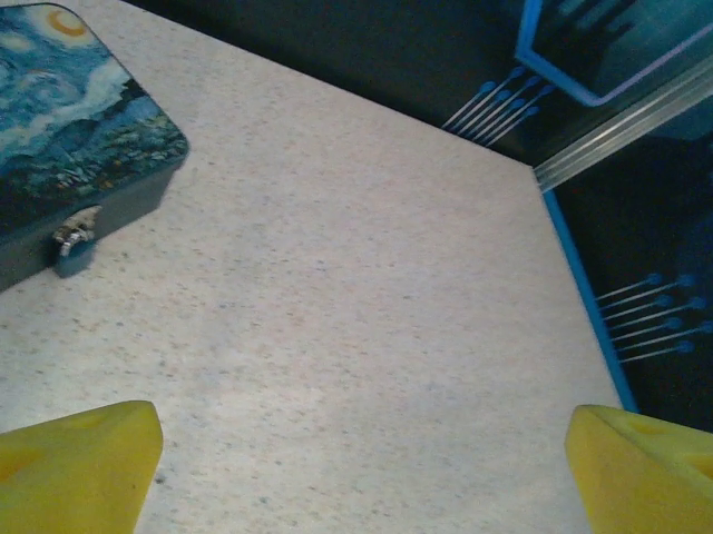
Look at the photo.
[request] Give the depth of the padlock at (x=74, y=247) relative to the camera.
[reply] 0.268 m
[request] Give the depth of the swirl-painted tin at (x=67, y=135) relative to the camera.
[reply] 0.248 m
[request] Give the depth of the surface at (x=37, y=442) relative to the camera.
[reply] 0.071 m
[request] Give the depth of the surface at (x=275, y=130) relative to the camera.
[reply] 0.457 m
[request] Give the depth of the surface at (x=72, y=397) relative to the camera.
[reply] 0.261 m
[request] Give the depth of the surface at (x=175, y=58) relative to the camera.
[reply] 0.418 m
